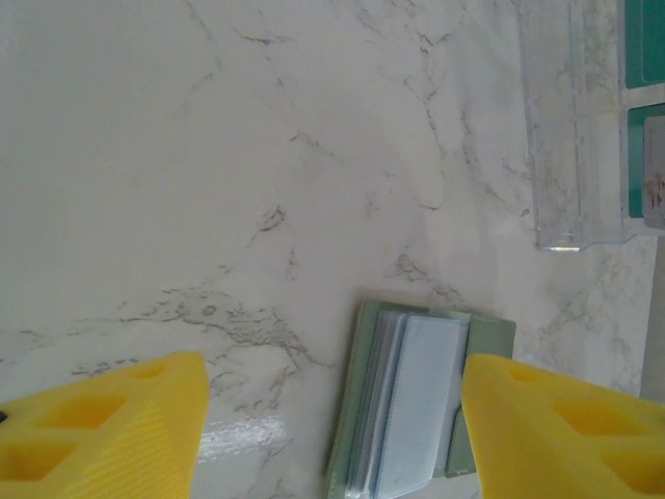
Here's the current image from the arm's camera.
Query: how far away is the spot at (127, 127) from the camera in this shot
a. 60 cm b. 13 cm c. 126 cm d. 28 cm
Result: b
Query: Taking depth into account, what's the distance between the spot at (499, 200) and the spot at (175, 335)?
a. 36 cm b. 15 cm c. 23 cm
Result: c
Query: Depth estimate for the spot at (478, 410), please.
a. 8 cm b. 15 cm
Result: a
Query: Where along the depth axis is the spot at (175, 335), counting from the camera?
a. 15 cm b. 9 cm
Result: a
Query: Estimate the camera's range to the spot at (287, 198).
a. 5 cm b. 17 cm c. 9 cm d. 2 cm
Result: b
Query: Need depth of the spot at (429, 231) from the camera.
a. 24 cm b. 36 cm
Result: a
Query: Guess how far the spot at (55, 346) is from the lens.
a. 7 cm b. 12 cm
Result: b
